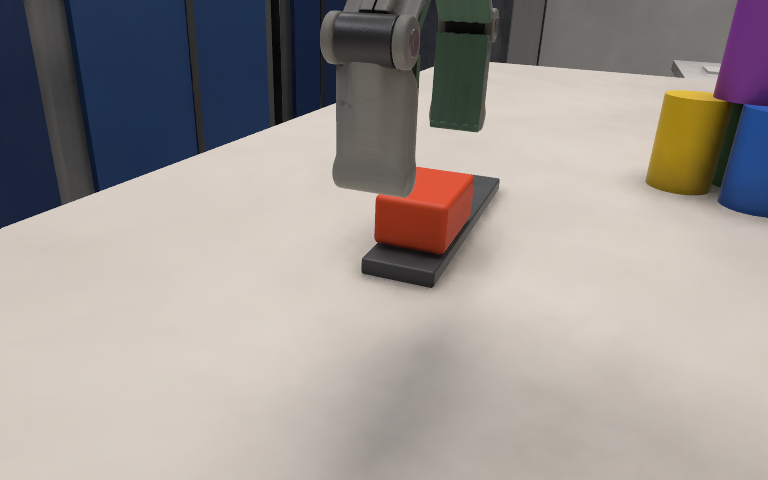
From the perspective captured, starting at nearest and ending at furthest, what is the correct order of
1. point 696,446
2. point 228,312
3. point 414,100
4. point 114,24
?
point 414,100, point 696,446, point 228,312, point 114,24

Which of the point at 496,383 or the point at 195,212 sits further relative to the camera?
the point at 195,212

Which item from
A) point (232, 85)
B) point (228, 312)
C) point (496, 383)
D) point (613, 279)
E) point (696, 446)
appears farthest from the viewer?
point (232, 85)

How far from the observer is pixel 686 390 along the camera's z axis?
289mm

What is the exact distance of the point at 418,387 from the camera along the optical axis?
283 mm

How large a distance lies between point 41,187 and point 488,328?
3.447ft

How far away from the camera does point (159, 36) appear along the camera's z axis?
51.99 inches

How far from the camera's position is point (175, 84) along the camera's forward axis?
4.581ft

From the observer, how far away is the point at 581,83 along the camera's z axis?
123.8 centimetres

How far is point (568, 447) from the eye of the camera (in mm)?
250

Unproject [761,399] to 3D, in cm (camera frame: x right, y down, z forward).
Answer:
(18.2, 7.7, 28.5)

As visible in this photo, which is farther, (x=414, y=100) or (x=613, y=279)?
(x=613, y=279)

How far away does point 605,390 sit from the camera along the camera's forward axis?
0.29m

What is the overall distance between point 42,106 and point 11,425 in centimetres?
100.3

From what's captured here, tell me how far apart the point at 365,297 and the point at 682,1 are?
4614mm

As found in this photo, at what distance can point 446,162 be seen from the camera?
64.6cm

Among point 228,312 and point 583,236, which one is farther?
point 583,236

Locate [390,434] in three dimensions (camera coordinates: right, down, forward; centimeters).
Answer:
(0.3, 8.3, 25.3)

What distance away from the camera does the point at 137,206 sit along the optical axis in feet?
1.60

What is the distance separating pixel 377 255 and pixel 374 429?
152 mm

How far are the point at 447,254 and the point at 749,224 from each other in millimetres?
290

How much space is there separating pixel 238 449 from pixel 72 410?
0.261ft

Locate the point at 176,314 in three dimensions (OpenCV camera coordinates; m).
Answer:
(-0.117, 0.042, 0.336)
